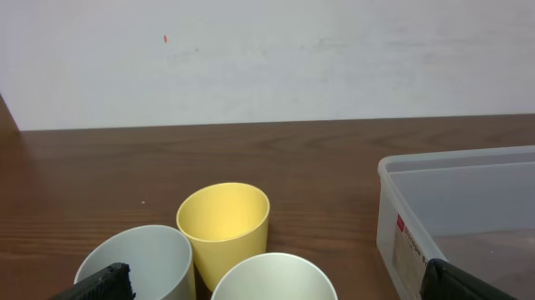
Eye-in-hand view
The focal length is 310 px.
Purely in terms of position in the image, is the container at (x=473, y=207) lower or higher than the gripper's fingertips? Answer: Higher.
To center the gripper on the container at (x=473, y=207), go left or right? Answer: Right.
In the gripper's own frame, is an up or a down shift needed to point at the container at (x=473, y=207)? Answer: Down.
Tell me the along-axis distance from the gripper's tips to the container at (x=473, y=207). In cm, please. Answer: 18.7 cm.
